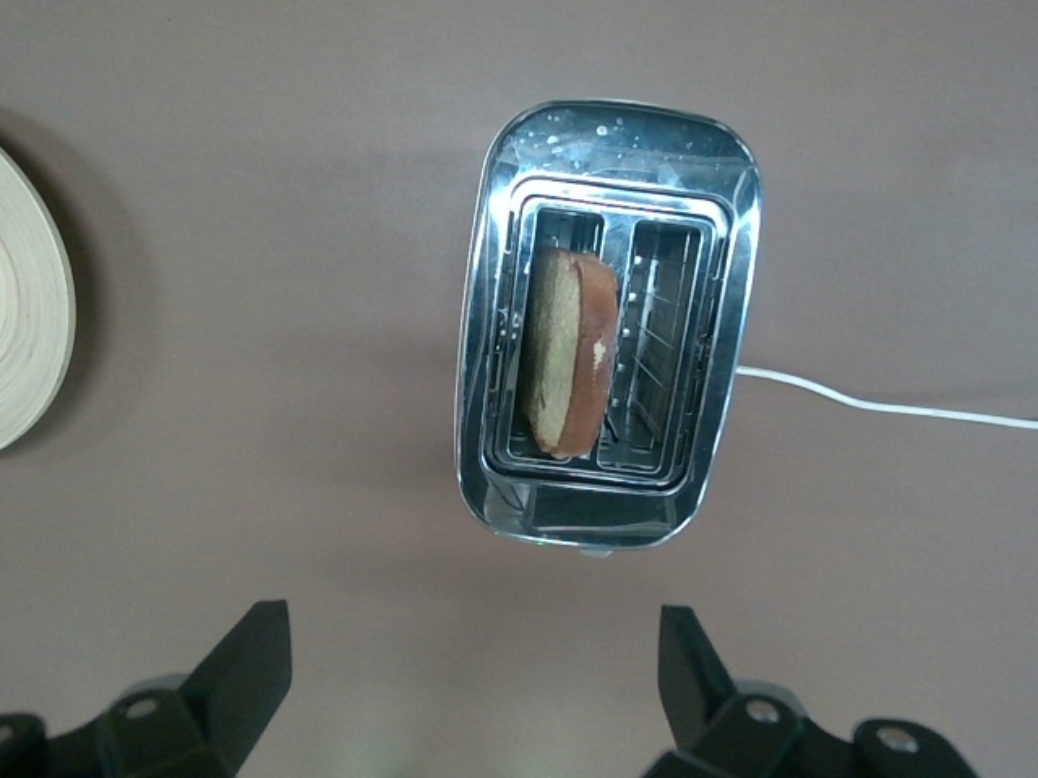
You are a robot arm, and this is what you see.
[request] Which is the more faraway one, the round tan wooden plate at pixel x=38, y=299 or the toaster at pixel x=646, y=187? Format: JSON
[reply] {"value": "round tan wooden plate"}
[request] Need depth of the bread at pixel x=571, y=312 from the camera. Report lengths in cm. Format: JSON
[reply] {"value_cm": 31}
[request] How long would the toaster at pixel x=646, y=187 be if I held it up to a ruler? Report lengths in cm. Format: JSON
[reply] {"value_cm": 25}
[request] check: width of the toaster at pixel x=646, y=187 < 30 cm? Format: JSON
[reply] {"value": true}
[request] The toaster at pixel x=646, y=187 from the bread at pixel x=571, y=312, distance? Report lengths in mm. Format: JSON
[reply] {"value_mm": 79}
